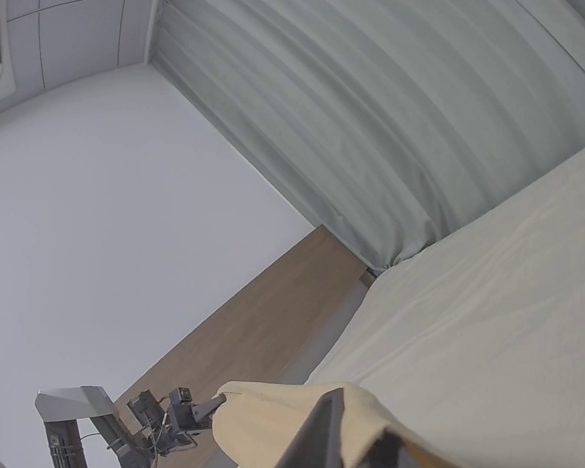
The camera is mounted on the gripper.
Which object lies further away from the lens, the surface at (411,133) or the surface at (414,240)? -> The surface at (414,240).
If I'm looking through this camera, how far away is the surface at (342,24)? A rough figure will do. -> 94 cm.
The surface at (481,49) — depth? A rough figure will do. -> 66 cm.
